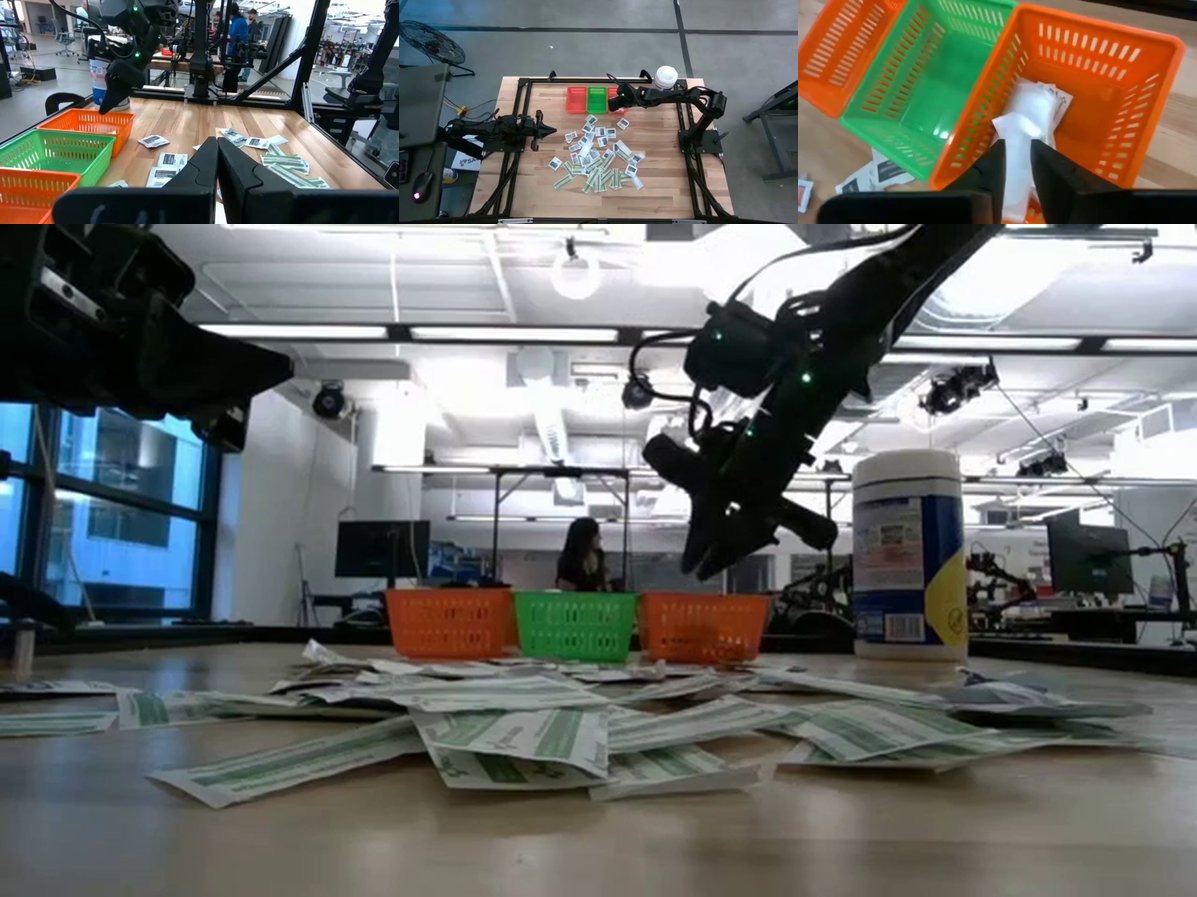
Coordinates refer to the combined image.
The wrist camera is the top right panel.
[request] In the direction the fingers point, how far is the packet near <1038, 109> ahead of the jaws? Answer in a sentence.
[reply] The along-axis distance from the fingertips to the packet near <1038, 109> works out to 5.7 cm.
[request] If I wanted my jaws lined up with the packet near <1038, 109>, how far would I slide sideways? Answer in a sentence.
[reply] Lining my fingers up with the packet near <1038, 109> takes a sideways move of 1.9 cm right.
